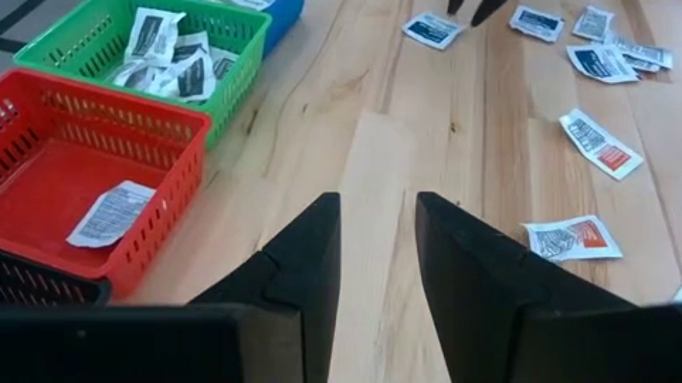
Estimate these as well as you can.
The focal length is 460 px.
In which direction, right or left, would the green bin near (75, 51) travel across the frame if it were brought toward the middle? Right.
Relative to the gripper in the camera image, which side does the white paper packet near (111, 217) leave unoccupied, right or left? Right.
Looking at a see-through print of this image from the printed side, is the small white packet near (608, 153) to the left or right of the white paper packet near (111, 217)? Right.
After a pan to centre the green bin near (75, 51) that stops halfway, on which side of centre does the green bin near (75, 51) remain, right or left? Left.
